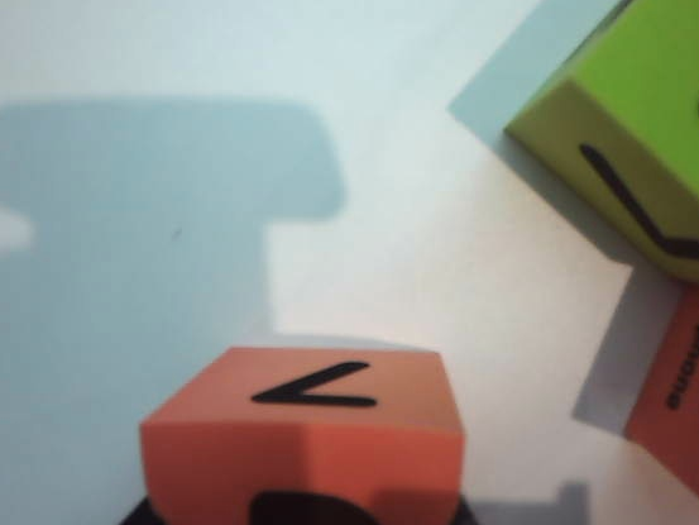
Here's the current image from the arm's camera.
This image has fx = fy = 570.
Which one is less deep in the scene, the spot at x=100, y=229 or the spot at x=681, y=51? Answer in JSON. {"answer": "spot at x=681, y=51"}
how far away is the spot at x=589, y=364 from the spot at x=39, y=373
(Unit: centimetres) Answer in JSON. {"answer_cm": 13.2}
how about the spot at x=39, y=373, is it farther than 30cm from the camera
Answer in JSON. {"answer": false}
